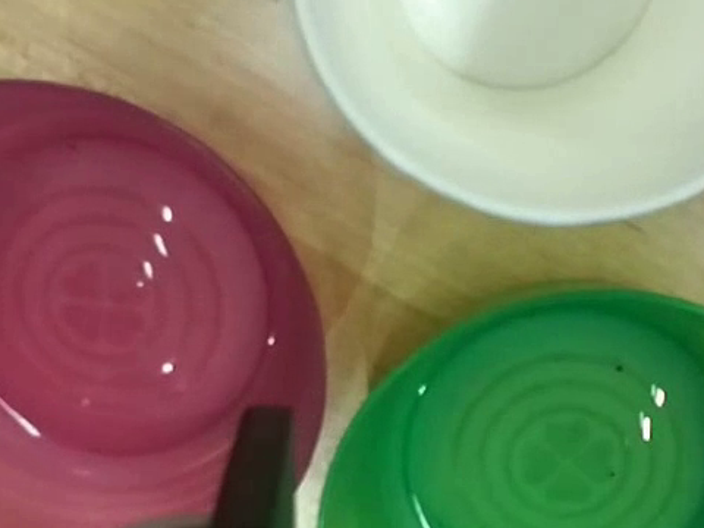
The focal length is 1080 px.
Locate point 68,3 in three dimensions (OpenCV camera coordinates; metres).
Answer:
(-0.065, -0.060, 0.256)

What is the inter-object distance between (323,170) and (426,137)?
0.087 m

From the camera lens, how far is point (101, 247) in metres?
0.268

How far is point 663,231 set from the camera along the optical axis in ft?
0.840

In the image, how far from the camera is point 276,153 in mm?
260

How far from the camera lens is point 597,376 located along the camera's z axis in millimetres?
264

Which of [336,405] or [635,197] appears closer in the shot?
[635,197]

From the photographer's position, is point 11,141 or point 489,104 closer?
point 489,104

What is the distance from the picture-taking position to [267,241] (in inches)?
10.23

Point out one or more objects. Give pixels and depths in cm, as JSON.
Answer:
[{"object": "pink bowl", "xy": [100, 291], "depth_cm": 27.1}, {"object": "green bowl", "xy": [566, 465], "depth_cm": 27.0}]

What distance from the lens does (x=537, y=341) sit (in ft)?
0.862

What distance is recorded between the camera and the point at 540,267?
26.2 cm

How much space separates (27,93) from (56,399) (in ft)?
0.287

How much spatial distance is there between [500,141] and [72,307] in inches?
5.05

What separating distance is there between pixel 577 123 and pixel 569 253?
2.34 inches

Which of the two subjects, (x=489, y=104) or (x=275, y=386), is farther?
(x=275, y=386)

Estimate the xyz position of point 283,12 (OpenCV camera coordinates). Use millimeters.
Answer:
(-15, -57, 251)

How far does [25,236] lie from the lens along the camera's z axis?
0.269 meters
